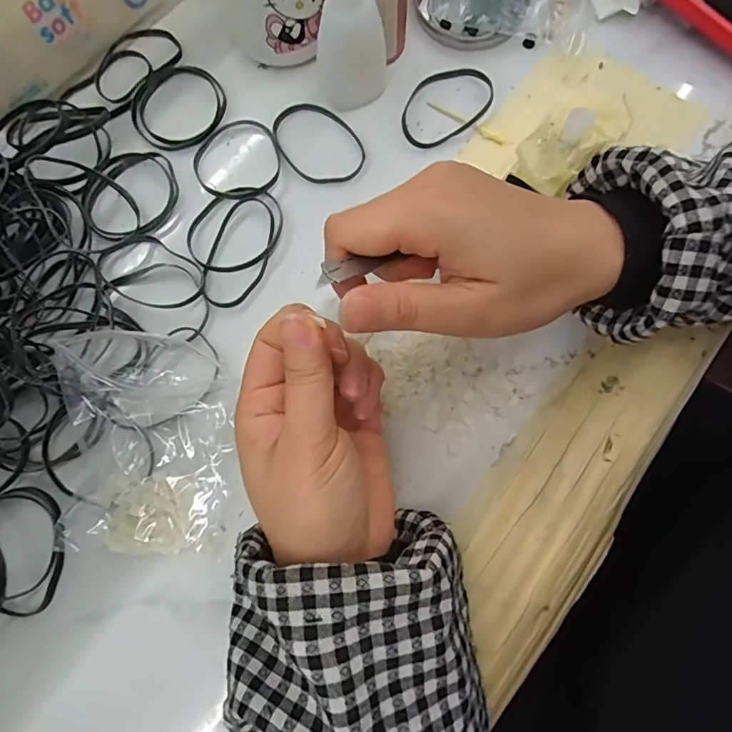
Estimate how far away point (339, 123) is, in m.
0.314
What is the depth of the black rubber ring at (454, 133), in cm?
32.0
